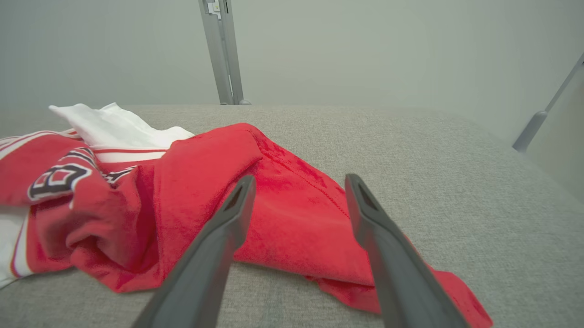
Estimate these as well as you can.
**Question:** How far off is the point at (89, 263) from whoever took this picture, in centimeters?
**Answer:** 13.0 centimeters.

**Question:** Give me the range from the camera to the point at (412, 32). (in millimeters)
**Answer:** 563 millimeters.

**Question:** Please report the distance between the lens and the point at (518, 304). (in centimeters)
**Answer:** 13.9 centimeters.

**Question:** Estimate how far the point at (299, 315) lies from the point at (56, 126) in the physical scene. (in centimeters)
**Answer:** 41.1 centimeters.

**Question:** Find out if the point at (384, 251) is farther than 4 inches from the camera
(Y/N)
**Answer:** N.

